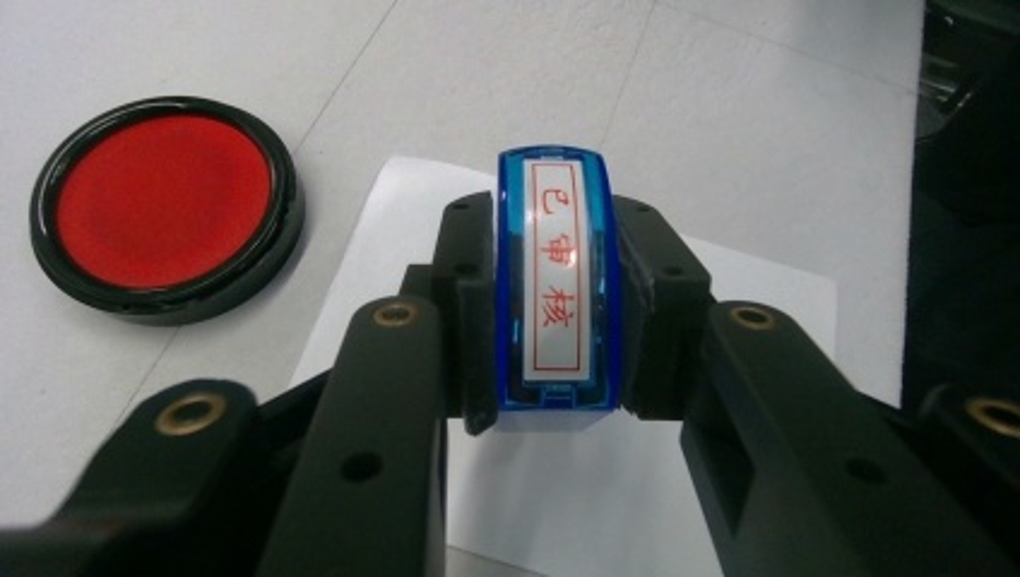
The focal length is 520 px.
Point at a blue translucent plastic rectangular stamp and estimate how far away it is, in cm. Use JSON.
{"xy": [556, 268], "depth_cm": 9.5}
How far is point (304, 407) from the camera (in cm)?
7.4
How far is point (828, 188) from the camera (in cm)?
17.9
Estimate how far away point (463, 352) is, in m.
0.088
